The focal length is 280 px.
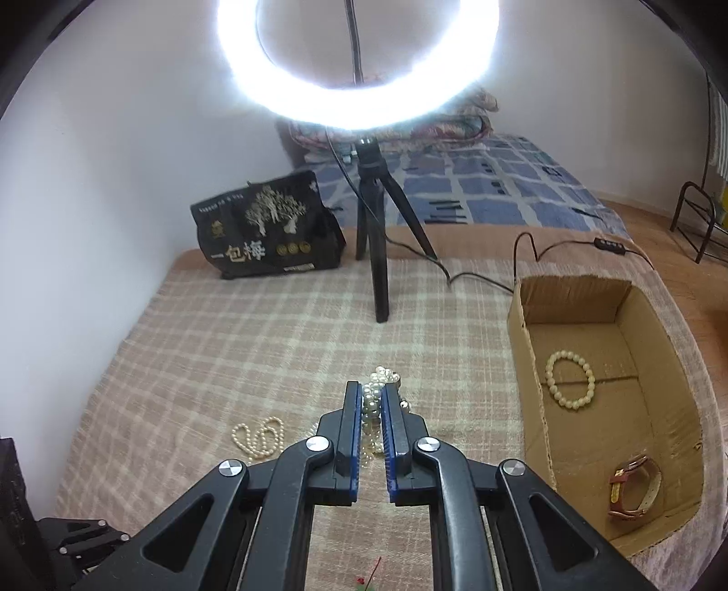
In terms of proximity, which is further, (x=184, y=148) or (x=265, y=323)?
(x=184, y=148)

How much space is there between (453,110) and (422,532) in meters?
1.047

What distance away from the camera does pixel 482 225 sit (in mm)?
425

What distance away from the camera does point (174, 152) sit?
452 millimetres

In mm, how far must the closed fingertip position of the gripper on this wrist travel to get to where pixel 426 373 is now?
146

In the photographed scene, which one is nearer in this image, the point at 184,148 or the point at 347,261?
the point at 347,261

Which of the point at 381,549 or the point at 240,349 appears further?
the point at 240,349

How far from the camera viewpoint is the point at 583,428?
17.9 cm

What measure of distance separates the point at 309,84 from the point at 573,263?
0.409 meters

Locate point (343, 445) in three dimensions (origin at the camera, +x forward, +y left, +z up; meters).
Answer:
(0.080, 0.007, -0.040)

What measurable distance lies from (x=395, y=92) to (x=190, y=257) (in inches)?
21.06

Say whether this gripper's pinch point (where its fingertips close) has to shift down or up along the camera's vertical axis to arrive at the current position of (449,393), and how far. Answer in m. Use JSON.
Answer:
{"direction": "down", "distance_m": 0.035}

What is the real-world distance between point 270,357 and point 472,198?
1.703 feet

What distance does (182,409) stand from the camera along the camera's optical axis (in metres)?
0.273

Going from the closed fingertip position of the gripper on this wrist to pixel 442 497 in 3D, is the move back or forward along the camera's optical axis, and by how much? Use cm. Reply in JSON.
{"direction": "back", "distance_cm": 7.3}

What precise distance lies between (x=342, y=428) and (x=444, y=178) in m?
0.718

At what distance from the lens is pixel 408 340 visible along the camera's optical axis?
0.293 metres

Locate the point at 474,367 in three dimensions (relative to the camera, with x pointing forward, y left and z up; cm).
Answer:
(25.7, -10.5, -5.0)

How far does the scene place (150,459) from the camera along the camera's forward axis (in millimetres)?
225

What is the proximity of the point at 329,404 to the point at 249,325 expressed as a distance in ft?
0.565

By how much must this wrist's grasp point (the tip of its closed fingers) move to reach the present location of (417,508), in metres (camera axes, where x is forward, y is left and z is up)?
(0.047, -0.039, -0.112)

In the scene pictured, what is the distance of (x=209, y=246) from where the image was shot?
0.406 metres

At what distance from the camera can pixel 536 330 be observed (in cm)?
26.3

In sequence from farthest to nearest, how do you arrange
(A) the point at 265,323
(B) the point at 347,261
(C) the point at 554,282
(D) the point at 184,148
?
(D) the point at 184,148
(B) the point at 347,261
(A) the point at 265,323
(C) the point at 554,282

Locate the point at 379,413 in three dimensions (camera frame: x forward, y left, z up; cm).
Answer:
(11.7, -0.6, -4.3)

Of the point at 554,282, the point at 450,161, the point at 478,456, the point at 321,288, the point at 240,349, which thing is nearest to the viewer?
the point at 478,456

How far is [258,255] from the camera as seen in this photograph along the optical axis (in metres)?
0.401
